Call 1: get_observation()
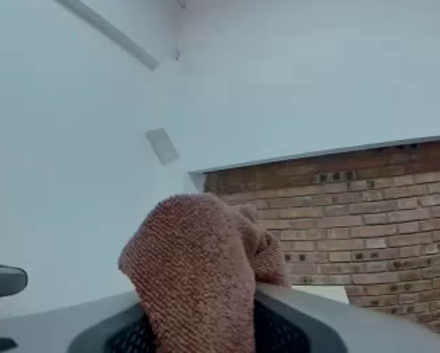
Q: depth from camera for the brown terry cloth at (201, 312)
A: 6.7 cm
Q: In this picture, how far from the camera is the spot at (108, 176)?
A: 96.4 cm
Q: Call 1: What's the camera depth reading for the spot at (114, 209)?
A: 95.5 cm
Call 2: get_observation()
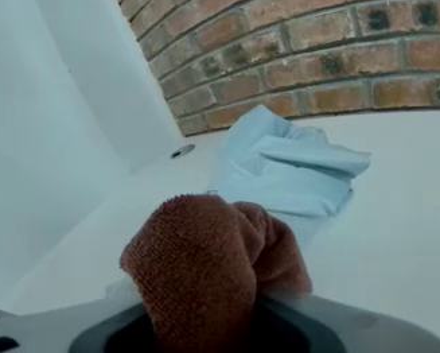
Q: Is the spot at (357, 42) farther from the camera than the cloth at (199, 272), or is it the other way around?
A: the spot at (357, 42)
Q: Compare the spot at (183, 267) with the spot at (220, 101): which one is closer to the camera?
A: the spot at (183, 267)
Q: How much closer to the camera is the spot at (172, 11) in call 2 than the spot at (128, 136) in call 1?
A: 73.6 cm
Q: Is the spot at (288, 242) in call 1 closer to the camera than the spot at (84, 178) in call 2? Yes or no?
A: no
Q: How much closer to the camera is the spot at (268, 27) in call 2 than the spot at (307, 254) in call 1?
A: 69.6 cm
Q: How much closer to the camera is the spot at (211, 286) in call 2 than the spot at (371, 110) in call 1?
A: 81.3 cm
